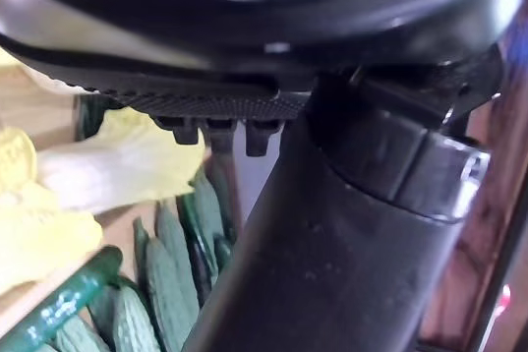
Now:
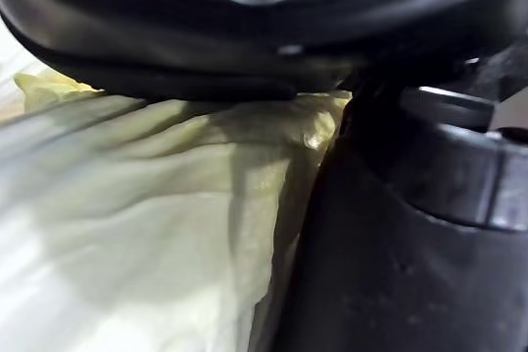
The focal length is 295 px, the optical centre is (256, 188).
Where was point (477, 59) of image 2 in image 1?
on the gripper
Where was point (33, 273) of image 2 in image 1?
out of view
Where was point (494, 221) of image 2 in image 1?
moved
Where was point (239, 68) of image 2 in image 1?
moved
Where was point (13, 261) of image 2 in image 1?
out of view
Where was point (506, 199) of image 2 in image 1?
moved
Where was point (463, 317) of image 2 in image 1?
moved
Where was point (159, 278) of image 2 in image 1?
out of view
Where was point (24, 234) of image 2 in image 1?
out of view
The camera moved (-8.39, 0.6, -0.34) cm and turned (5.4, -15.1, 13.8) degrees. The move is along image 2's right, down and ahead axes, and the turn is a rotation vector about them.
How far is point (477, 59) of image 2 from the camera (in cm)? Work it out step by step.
Match in image 1: it moves with the camera, so can't triangulate
Depth by eye: about 5.2 cm
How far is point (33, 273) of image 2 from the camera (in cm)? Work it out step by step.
Match in image 1: out of view, so can't triangulate
Depth by eye: about 6.1 cm
